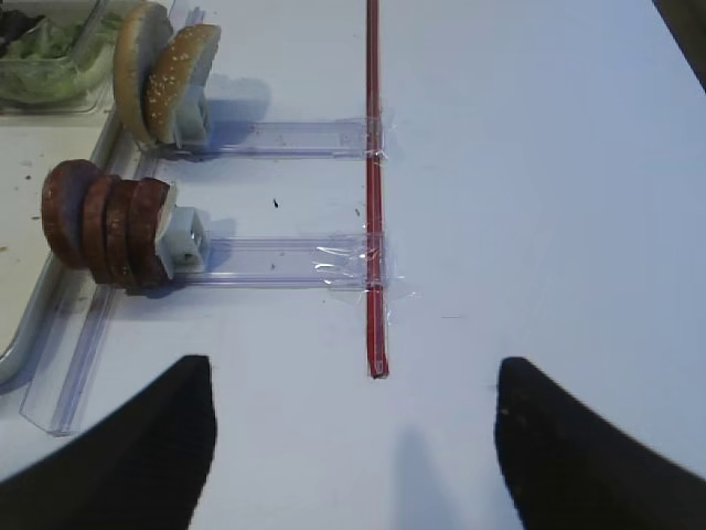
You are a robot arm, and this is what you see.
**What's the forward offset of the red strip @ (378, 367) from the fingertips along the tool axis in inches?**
6 inches.

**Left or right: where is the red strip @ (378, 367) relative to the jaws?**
Right.

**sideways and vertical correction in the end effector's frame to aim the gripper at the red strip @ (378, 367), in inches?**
Right 1 inch and down 4 inches.

